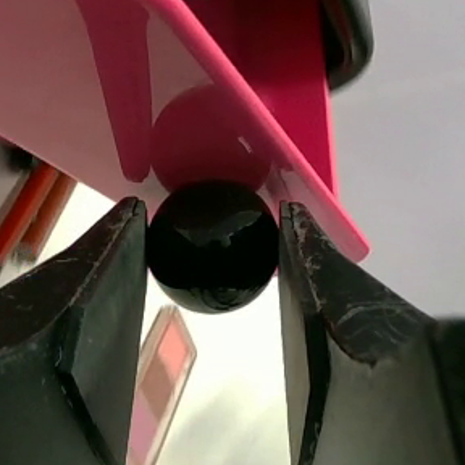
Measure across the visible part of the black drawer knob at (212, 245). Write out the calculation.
Actual size ≈ 2.9 cm
Opposite edges: (212, 181), (212, 314)
Apparent size = 314 − 181 = 133 px
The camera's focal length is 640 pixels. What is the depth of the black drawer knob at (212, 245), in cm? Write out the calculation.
Depth = focal length × actual size ÷ apparent size = 640 × 2.9 ÷ 133 = 14.0 cm
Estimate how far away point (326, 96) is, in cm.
24.6
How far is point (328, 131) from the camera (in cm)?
24.2
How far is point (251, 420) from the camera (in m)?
0.536
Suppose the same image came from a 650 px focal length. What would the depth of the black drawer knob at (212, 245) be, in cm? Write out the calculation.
Depth = focal length × actual size ÷ apparent size = 650 × 2.9 ÷ 133 = 14.2 cm
